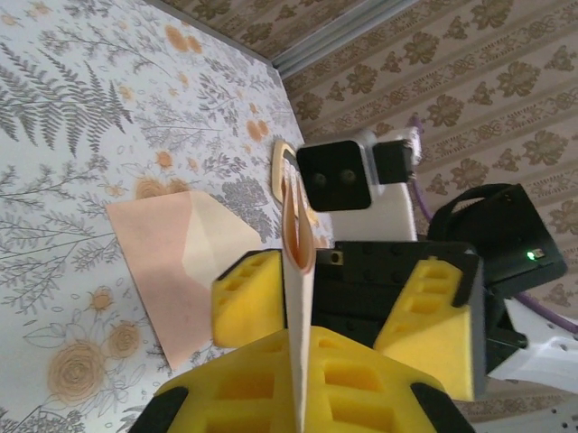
Operator: What distance is there between point x=360, y=134 and point x=213, y=217, in m? Roughly is fine. Just the number.
Robot: 0.29
Operator: Looking at this photo, what's the depth of point x=213, y=217, in m? Roughly is fine. Just the number.
Robot: 0.44
Operator: Answer this for the image: point x=92, y=113 closer to the camera than point x=508, y=327? Reply YES or NO.
Robot: NO
Operator: Depth-wise, which is further back, point x=499, y=287 or point x=360, y=134?
Robot: point x=499, y=287
